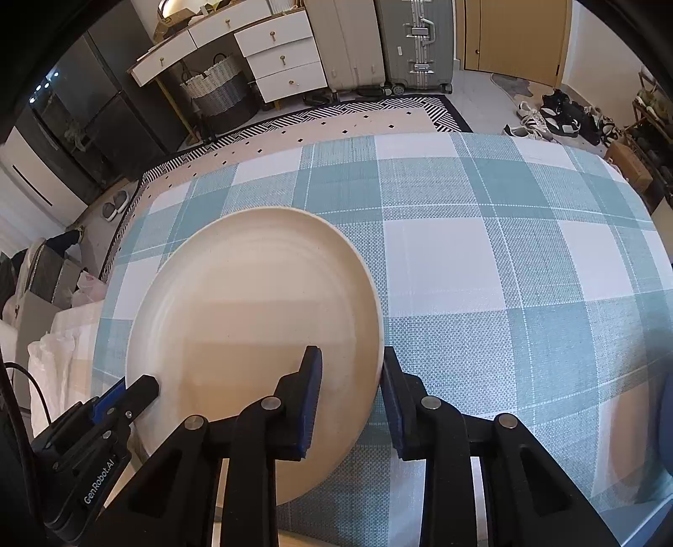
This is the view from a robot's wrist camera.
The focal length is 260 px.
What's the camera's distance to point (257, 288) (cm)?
The camera is 16.7 centimetres from point (257, 288).
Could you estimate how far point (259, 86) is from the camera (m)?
About 1.091 metres.
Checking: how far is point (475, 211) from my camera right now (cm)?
Estimated at 18.6 centimetres.
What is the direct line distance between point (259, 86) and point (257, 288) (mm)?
Best guess: 1576 millimetres.
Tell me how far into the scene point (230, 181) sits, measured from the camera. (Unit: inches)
It's 9.9 inches away.
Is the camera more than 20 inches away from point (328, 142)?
No
